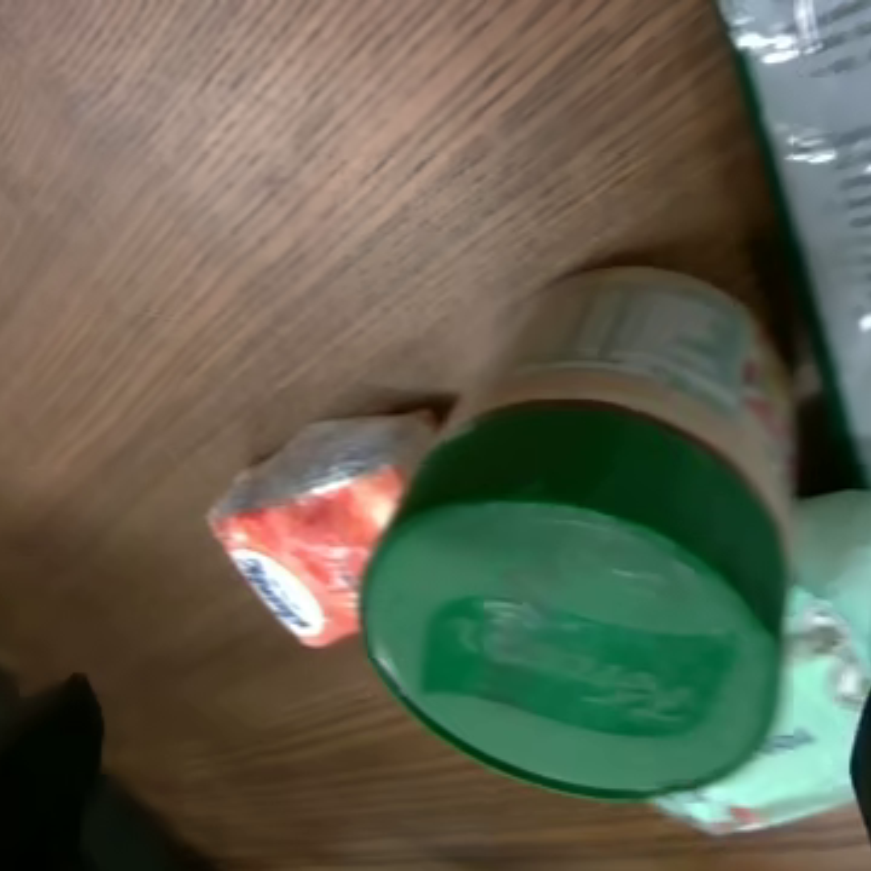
Operator: Estimate how much forward motion is left before the fingertips draw even with the small packet at (303, 511). (Unit: cm) A rough figure will do. Answer in JSON.
Robot: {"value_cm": 10}
Operator: Tell me if the small packet at (303, 511) is further right than the fingers. Answer in JSON.
Robot: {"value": false}
